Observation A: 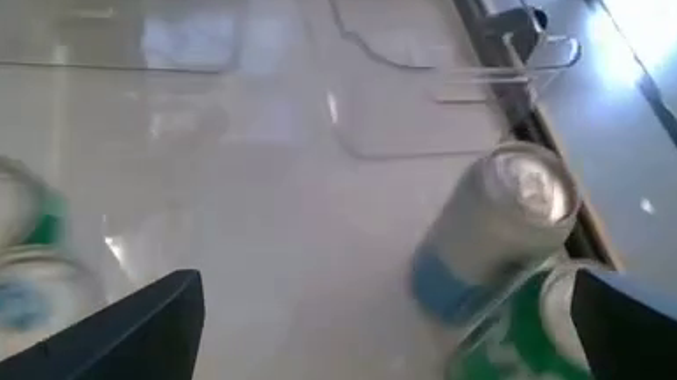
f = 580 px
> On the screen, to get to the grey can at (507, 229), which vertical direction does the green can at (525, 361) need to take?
up
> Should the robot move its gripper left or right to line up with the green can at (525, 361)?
right
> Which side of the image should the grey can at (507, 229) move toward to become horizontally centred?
left
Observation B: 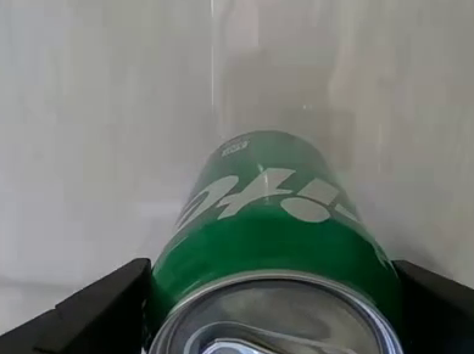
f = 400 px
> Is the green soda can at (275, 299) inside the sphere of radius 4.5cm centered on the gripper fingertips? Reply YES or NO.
YES
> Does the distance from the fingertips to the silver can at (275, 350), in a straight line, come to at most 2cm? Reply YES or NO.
NO
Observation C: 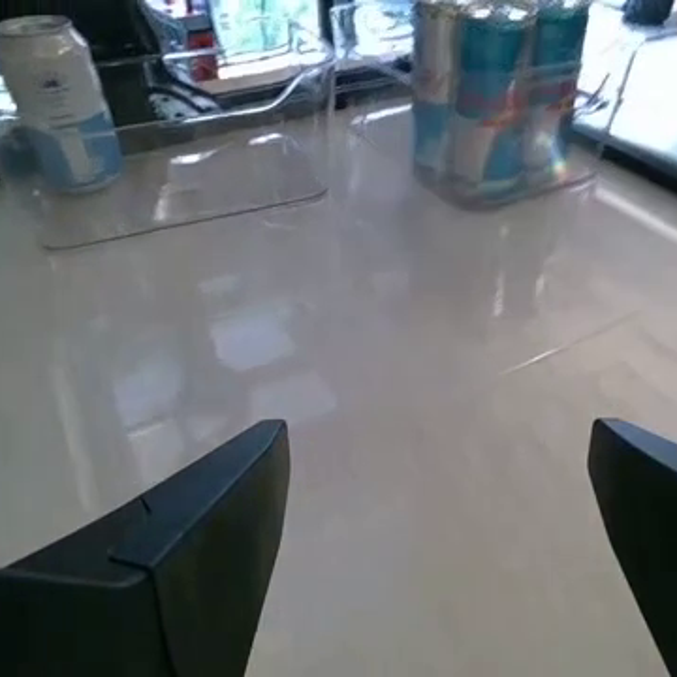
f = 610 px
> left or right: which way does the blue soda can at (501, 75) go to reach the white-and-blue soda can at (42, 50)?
left
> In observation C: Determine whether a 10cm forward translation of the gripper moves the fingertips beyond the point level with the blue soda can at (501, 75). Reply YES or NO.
NO
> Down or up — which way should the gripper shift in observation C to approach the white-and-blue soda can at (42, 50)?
up
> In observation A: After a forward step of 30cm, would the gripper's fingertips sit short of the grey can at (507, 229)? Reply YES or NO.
NO
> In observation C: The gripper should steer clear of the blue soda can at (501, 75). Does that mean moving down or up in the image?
down
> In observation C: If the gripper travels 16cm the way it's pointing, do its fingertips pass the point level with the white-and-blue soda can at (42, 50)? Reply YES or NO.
NO
